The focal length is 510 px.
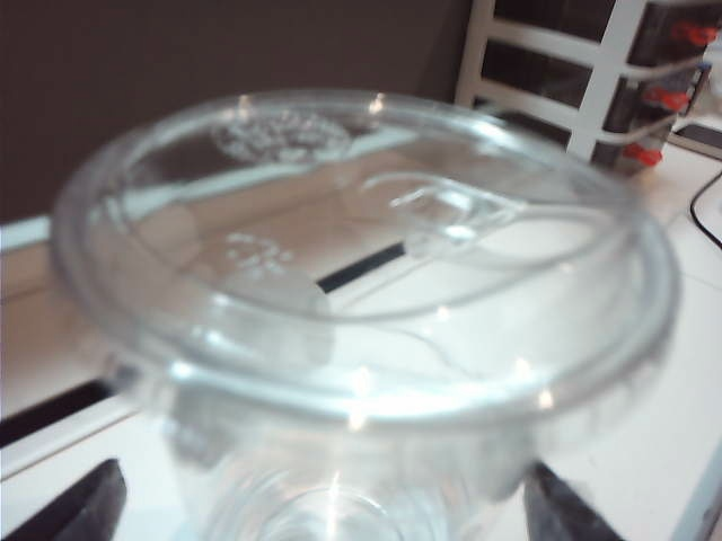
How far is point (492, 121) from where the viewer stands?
1.547ft

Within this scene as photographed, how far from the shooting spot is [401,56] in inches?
16.63

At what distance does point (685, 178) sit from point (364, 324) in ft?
1.27

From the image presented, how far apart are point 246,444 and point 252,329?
71 millimetres

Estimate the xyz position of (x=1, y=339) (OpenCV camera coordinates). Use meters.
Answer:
(-0.170, 0.031, 0.237)

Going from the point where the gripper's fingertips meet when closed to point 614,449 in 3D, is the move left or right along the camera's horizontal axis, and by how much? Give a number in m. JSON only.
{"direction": "right", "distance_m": 0.115}

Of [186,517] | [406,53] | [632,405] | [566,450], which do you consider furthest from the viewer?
[406,53]

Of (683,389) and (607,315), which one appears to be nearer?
(683,389)

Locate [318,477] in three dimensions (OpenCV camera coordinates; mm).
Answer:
(-20, 80, 199)

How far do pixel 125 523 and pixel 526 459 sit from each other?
0.553 ft

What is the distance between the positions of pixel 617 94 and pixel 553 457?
288mm

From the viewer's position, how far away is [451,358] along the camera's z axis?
0.848 feet

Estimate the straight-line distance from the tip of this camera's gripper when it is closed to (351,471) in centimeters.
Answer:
11.4

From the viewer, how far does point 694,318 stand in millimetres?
308

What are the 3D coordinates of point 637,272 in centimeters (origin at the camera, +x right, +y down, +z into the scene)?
(17.8, 0.0, 34.3)

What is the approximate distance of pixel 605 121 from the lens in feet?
1.29

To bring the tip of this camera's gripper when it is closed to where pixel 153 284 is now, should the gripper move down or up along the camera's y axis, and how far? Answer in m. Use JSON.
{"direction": "up", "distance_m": 0.031}

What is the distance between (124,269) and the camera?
11.40 inches

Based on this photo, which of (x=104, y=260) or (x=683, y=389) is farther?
(x=104, y=260)

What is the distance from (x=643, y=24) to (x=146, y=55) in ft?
1.07

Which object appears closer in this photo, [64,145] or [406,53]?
[64,145]

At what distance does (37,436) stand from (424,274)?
0.690ft

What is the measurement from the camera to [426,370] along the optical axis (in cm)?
25.0

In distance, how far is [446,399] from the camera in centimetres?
23.4

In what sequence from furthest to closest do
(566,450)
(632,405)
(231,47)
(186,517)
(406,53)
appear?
(406,53)
(231,47)
(632,405)
(566,450)
(186,517)

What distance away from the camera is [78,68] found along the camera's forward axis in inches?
10.61

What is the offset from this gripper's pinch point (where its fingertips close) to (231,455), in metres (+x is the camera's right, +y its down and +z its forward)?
(-0.046, 0.035, 0.109)
